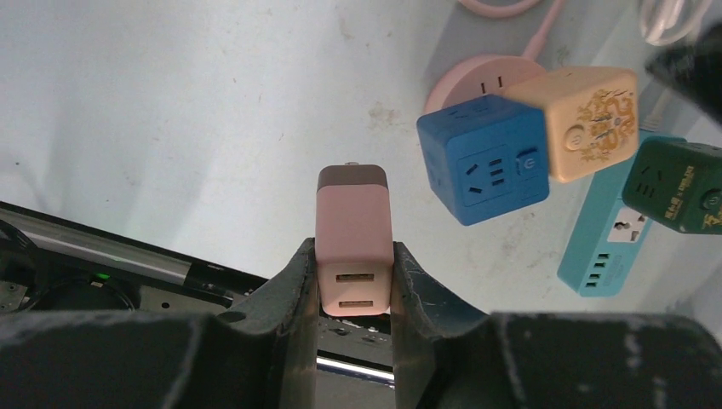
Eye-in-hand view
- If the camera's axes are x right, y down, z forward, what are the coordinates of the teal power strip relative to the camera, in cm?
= 21.8, 2.4, 32.1
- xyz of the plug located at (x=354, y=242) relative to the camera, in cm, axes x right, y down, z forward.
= -0.3, 1.2, 11.8
